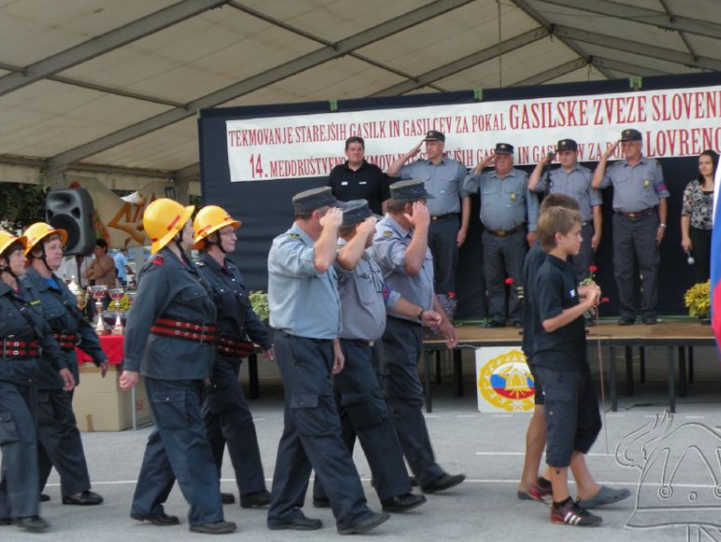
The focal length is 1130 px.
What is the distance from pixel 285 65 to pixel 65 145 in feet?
13.5

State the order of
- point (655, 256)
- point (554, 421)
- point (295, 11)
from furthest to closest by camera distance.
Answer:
point (295, 11)
point (655, 256)
point (554, 421)

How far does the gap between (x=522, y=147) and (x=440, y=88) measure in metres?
13.4

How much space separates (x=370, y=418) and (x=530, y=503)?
1.09 meters

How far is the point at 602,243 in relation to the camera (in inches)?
461

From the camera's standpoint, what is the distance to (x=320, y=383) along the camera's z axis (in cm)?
612

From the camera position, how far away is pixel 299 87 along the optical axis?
21.0 metres

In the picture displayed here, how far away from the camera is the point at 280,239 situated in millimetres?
6168

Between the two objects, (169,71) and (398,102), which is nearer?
(398,102)

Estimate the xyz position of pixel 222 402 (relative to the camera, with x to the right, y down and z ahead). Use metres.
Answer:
(-0.84, 0.80, 6.89)

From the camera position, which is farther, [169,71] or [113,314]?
[169,71]

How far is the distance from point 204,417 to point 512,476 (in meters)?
2.10

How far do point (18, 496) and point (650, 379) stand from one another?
8.00 meters

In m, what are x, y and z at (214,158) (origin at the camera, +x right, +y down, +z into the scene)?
(-1.59, -1.23, 12.41)

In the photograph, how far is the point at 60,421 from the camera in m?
7.30

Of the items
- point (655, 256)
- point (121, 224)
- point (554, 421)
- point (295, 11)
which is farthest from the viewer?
point (121, 224)

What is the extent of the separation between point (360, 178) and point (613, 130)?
8.55 feet

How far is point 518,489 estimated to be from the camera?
22.4ft

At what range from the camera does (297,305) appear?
6.12 m

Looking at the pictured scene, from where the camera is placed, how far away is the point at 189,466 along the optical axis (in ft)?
20.4

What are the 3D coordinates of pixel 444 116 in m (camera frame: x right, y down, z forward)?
(0.88, -1.62, 11.85)

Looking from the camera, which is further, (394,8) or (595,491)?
(394,8)

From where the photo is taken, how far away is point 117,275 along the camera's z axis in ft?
56.4
